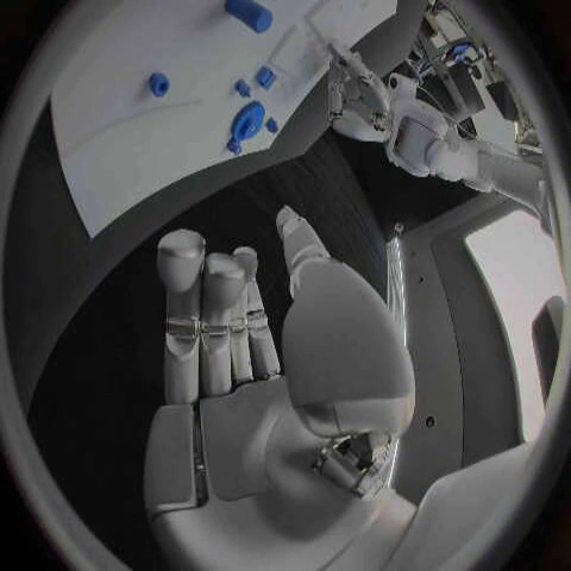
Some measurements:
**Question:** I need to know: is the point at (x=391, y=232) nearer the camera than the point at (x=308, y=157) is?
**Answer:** nope

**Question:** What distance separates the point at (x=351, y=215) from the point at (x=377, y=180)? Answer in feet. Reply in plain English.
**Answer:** distance from the point at (x=351, y=215) to the point at (x=377, y=180) is roughly 4.5 ft

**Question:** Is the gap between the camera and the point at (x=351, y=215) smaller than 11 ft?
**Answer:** yep

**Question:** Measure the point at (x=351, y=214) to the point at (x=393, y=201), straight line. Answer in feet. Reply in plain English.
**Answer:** The direct distance between the point at (x=351, y=214) and the point at (x=393, y=201) works out to 4.8 ft.

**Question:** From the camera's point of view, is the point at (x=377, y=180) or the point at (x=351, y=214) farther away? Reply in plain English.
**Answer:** Of the point at (x=351, y=214) and the point at (x=377, y=180), the more distant from the viewpoint is the point at (x=377, y=180).

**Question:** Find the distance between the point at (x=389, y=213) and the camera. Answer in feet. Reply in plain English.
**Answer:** Looking through the camera, the point at (x=389, y=213) is about 8.0 ft away.

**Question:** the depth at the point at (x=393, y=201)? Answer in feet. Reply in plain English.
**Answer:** The range from the camera to the point at (x=393, y=201) is 7.7 ft.

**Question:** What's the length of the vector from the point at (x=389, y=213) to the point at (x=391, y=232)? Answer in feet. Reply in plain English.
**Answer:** The real-world distance between the point at (x=389, y=213) and the point at (x=391, y=232) is approximately 1.0 ft.

